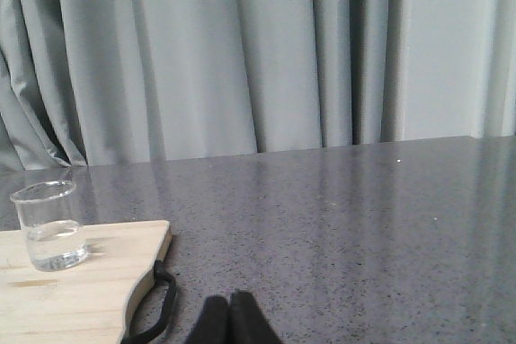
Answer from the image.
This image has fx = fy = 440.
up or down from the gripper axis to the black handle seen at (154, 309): down
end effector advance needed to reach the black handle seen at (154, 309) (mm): 174
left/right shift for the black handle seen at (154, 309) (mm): 55 left
